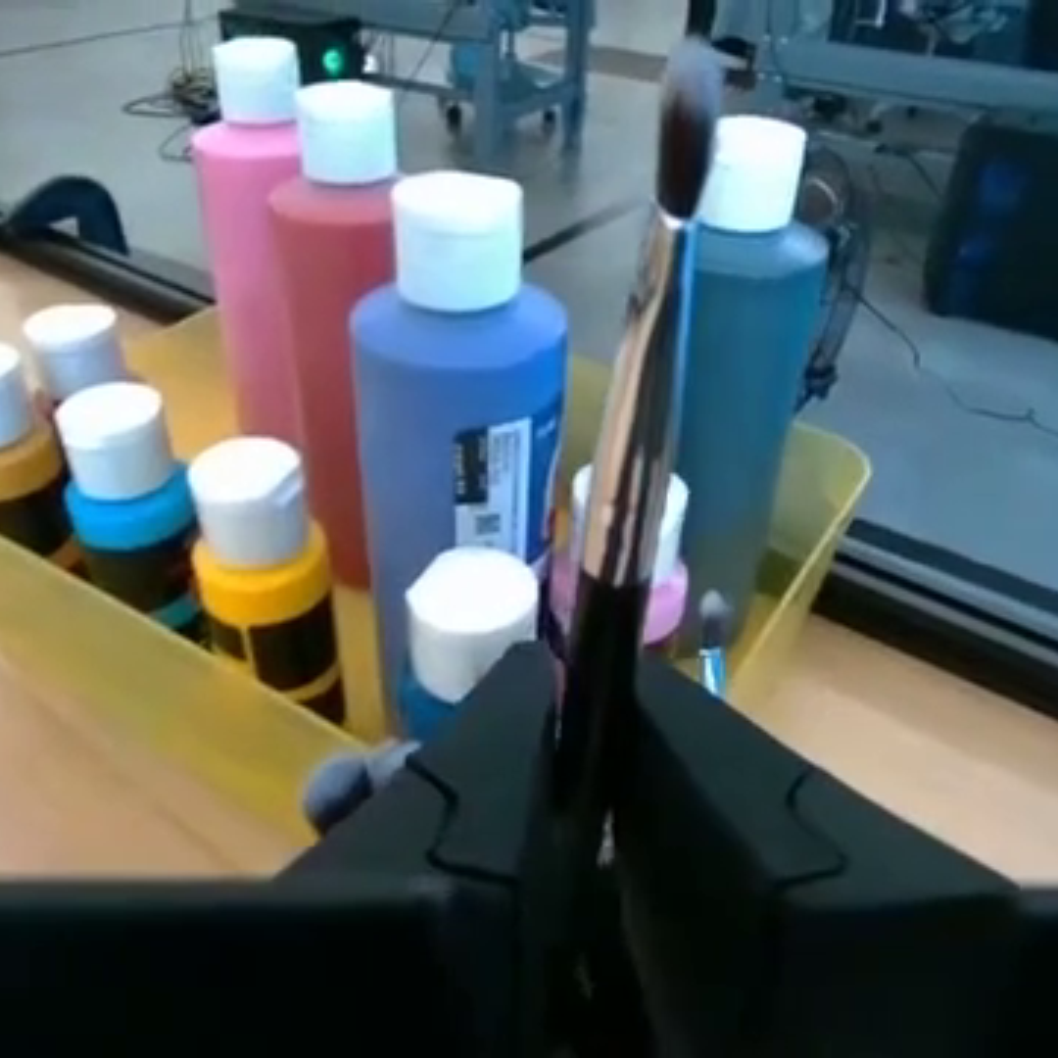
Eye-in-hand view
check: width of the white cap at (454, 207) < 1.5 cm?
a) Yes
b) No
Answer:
b) No
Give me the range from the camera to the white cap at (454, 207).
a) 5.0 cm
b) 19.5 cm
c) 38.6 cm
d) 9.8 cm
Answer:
b) 19.5 cm
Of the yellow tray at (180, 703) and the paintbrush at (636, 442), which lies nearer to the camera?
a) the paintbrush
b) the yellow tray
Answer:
a) the paintbrush
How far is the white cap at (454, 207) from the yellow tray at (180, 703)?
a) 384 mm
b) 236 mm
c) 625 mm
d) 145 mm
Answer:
d) 145 mm
